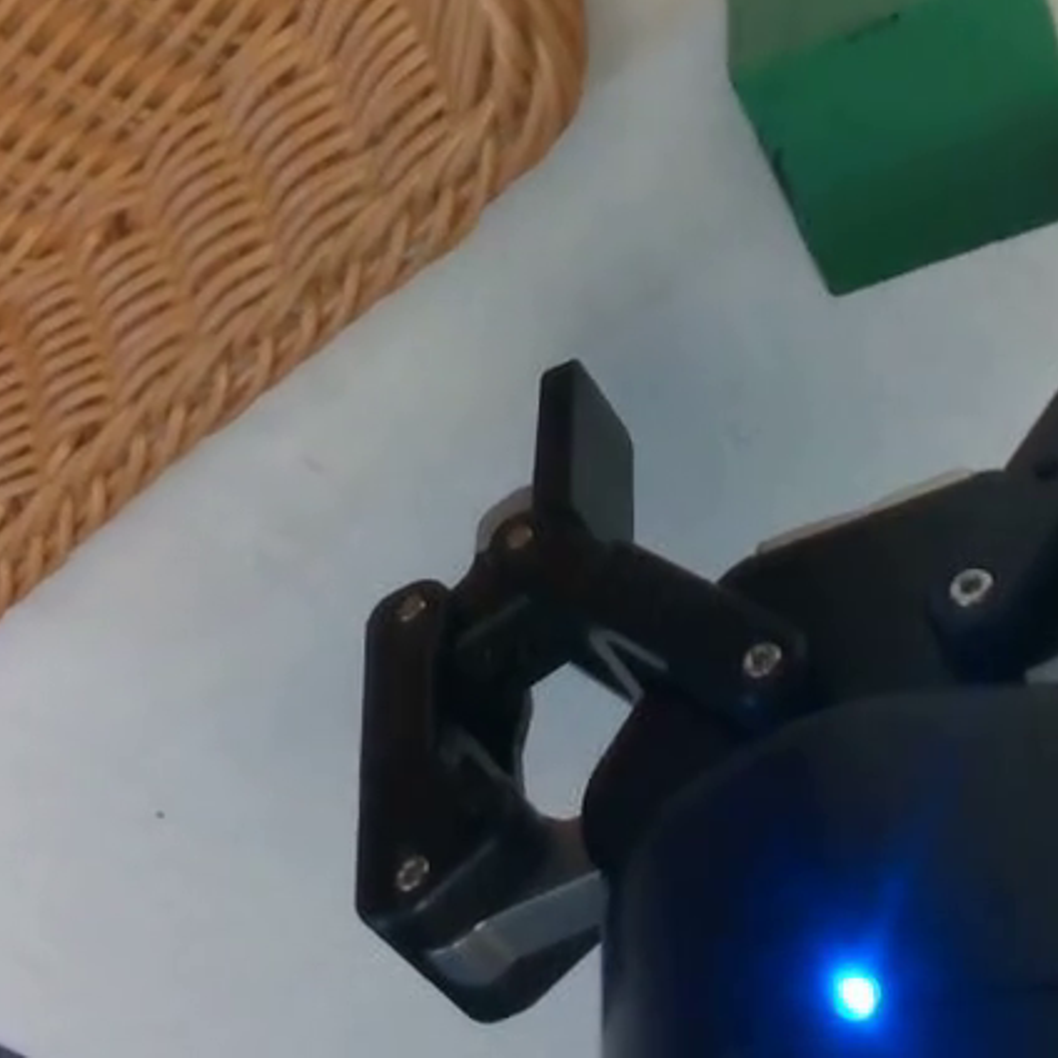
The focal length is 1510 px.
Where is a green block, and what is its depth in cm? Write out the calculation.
Pixel: (897, 66)
Edges: (750, 119), (1052, 15)
Span in pixels = √((1052 - 750)² + (119 - 15)²) = 319 px
Physical span ≈ 4.7 cm
Depth = focal length · physical span / span in pixels = 1510 · 4.7 / 319 = 22.2 cm
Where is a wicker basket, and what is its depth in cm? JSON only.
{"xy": [165, 111], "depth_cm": 28.9}
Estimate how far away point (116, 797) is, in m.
0.471
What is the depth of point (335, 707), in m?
0.437
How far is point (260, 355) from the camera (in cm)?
26.8
